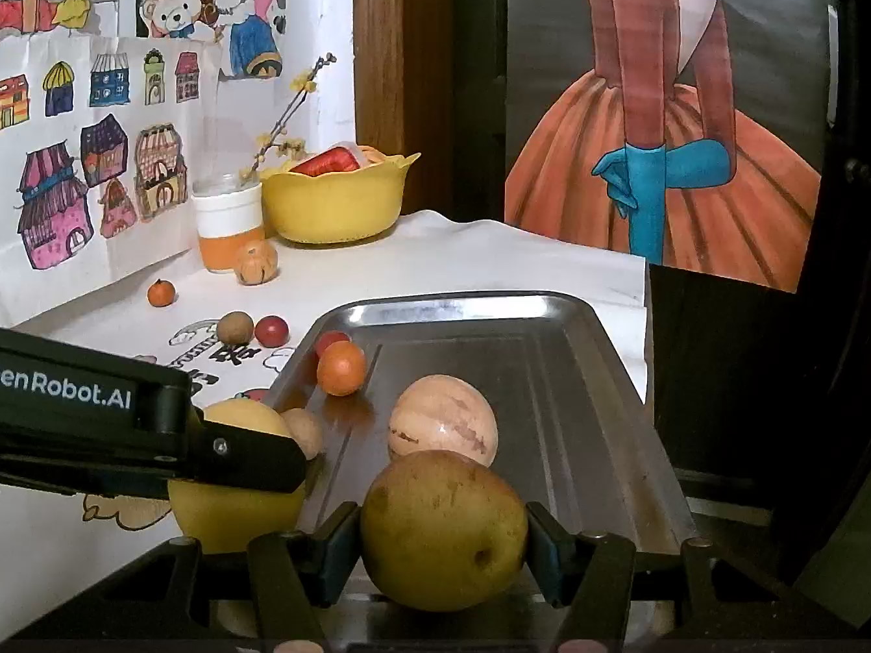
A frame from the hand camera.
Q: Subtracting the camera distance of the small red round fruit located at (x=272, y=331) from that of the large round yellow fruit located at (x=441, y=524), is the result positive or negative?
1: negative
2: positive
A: 1
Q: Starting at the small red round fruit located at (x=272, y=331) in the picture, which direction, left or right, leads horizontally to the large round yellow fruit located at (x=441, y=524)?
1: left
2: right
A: 2
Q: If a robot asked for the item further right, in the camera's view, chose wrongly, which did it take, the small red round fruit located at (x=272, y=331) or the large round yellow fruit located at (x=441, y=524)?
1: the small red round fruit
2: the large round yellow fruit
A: 1
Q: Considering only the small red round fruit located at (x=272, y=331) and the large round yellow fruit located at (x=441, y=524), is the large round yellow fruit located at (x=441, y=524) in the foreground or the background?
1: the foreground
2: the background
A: 1
